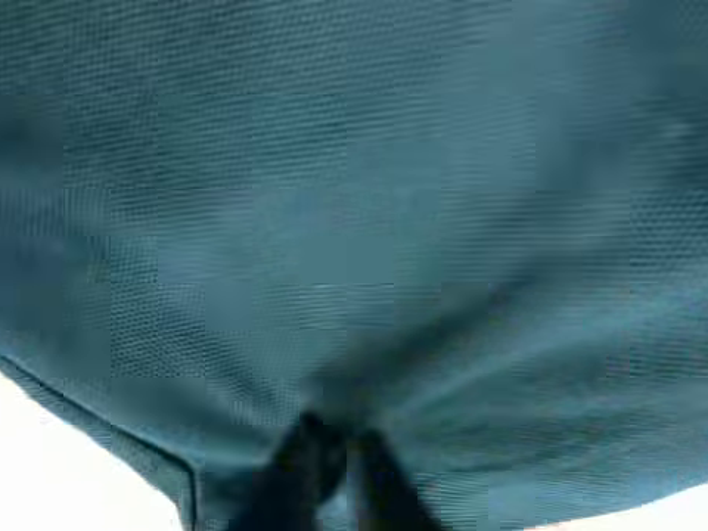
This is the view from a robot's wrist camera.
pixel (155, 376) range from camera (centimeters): 9.4
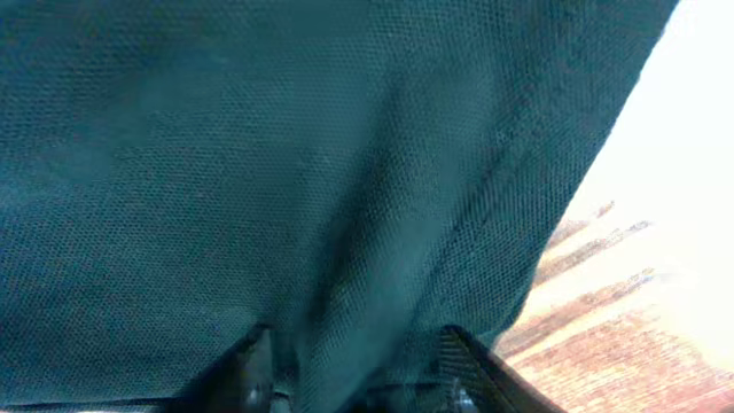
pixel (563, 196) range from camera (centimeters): 8.0
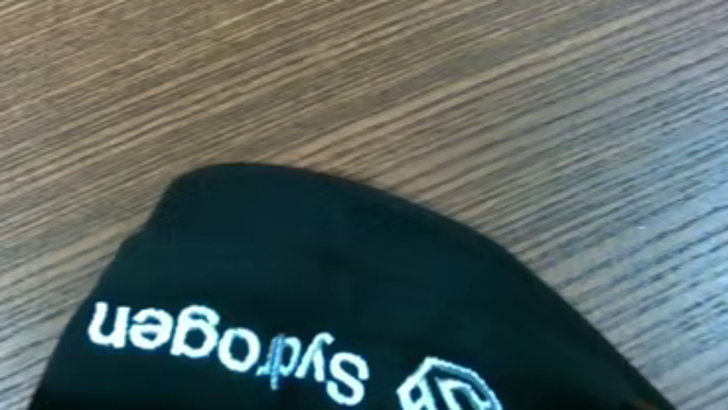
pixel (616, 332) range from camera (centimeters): 12.7
